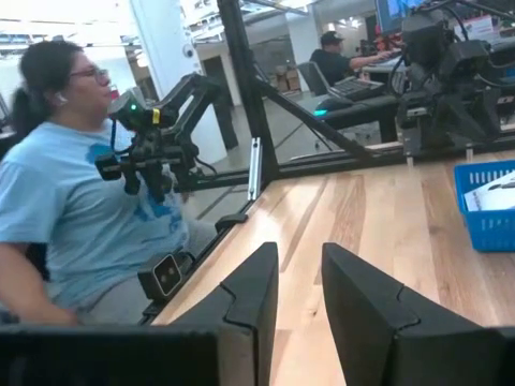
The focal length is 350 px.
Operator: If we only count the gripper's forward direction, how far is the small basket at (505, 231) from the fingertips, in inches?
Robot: Something like 9.2 inches.
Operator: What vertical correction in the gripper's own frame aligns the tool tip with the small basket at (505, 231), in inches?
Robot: Move the gripper 4.3 inches down.
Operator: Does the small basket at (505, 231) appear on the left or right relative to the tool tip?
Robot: Right, that's it.
